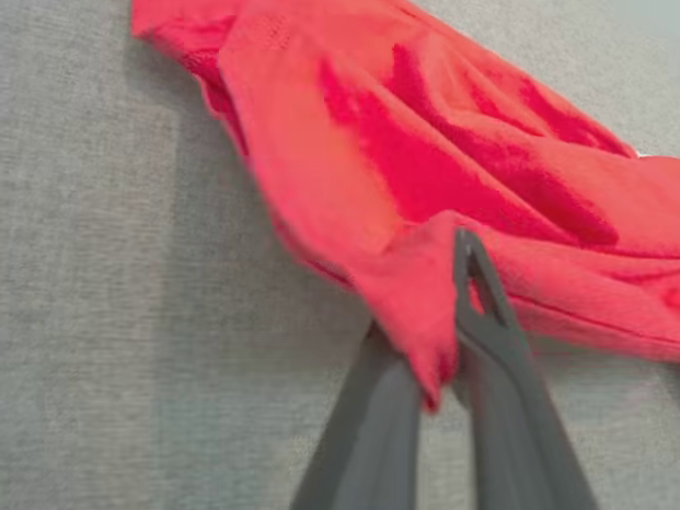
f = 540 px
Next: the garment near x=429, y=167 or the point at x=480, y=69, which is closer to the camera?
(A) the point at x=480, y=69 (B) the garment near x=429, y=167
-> (B)
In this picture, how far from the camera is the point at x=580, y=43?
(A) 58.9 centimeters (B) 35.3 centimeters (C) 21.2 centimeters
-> (B)
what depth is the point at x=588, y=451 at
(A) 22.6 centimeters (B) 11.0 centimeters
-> (A)
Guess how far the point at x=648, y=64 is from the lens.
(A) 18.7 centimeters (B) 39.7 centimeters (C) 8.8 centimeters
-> (B)
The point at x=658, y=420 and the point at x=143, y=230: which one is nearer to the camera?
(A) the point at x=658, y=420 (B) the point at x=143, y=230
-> (B)
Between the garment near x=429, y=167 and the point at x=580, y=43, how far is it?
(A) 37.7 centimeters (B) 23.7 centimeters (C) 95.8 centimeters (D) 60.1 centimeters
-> (B)
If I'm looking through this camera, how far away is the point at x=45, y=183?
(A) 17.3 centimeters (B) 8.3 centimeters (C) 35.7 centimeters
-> (A)
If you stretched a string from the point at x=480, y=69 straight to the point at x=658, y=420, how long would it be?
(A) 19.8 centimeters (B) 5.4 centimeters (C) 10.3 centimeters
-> (A)
